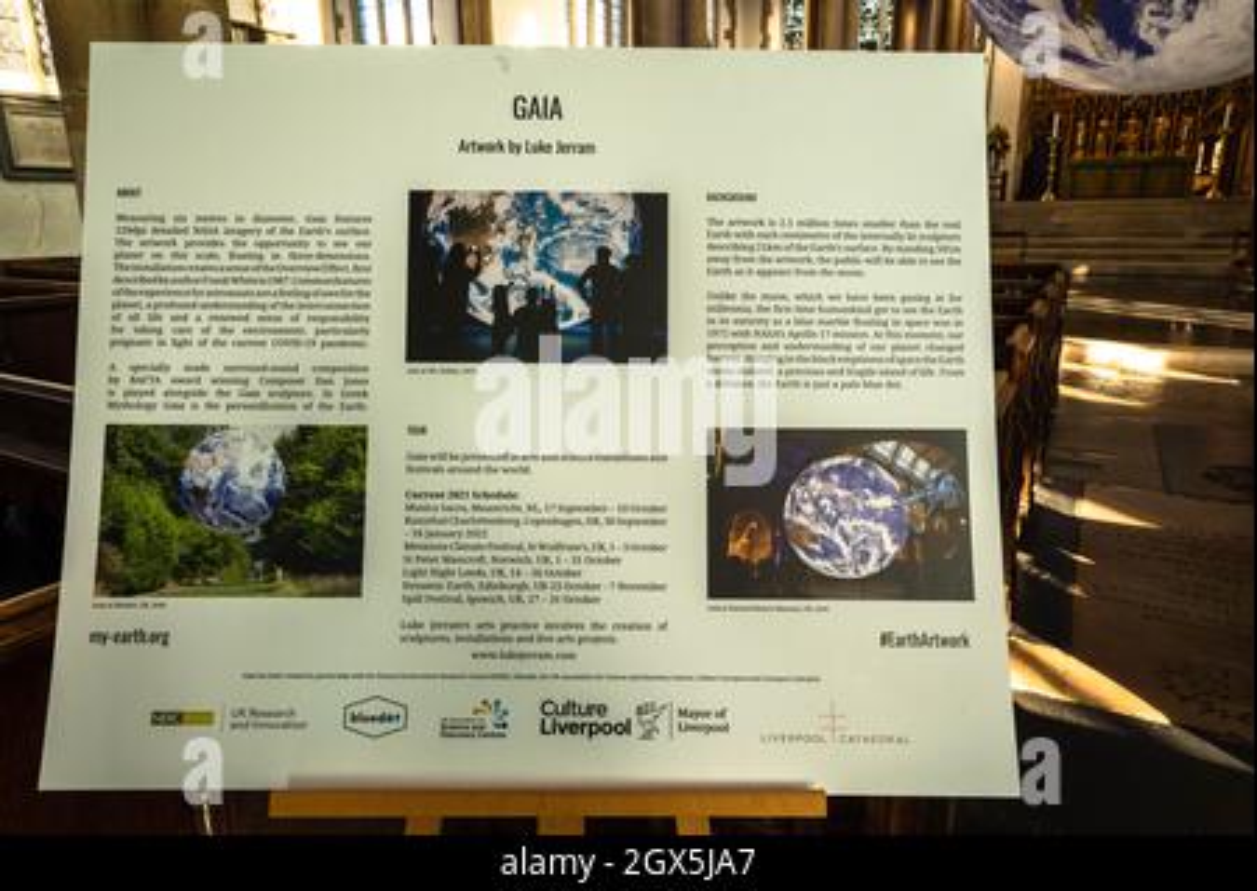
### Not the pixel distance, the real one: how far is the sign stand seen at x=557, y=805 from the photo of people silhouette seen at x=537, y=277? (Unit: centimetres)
46.8 centimetres

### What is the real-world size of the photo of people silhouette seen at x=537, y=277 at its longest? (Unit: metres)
0.229 metres

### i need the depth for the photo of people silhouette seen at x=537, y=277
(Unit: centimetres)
108.7 centimetres

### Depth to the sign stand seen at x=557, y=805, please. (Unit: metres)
1.074 metres

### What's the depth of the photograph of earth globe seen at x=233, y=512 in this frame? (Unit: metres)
1.083 metres

